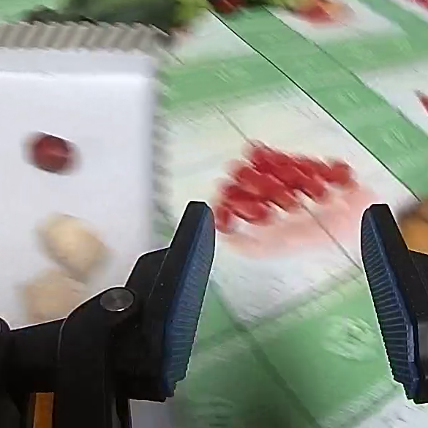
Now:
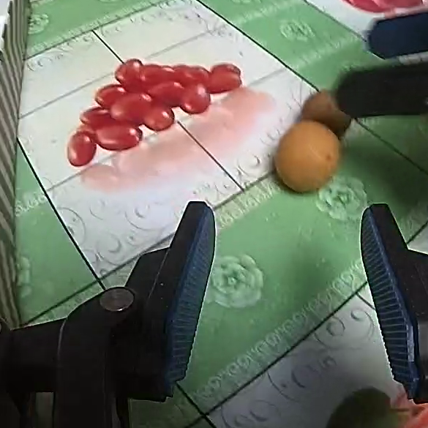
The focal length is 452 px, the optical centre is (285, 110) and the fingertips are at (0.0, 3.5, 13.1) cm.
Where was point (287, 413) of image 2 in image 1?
out of view
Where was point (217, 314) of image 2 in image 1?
[337, 362]
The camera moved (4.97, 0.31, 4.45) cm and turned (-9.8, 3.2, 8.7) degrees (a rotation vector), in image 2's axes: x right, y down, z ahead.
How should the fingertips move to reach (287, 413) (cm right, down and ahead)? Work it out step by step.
Match in image 1: out of view, so can't triangulate
Depth by eye ≈ 11.7 cm
Right of the camera ≈ 0.1 cm
Down from the camera ≈ 9.4 cm
Offset = (right, down, depth) - fingertips = (0.1, 9.4, 11.7) - (0.0, 3.5, 13.1) = (0.1, 5.9, -1.4) cm
If I closed now, would that point be between the fingertips? no
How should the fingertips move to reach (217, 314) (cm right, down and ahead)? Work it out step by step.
Match in image 1: (337, 362)
Lens distortion: too large to triangulate
Depth by eye ≈ 14.0 cm
Right of the camera ≈ -2.3 cm
Down from the camera ≈ 6.9 cm
Offset = (right, down, depth) - fingertips = (-2.3, 6.9, 14.0) - (0.0, 3.5, 13.1) = (-2.3, 3.4, 0.9) cm
If I closed now, would that point be between the fingertips? no
